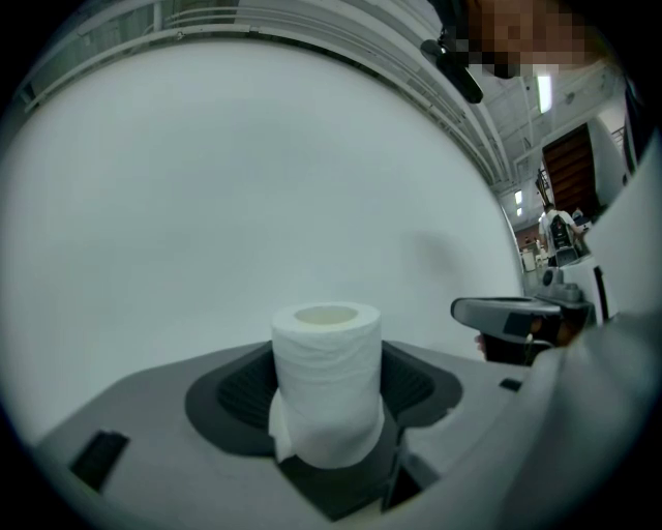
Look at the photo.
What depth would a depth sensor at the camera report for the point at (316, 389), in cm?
7.7
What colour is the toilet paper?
White
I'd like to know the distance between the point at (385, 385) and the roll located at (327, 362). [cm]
5.0
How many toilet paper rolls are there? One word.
One
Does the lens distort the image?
Yes, the wide-angle lens visibly curves the scene and leaves the corners dark.
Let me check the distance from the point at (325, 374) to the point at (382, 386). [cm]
4.7
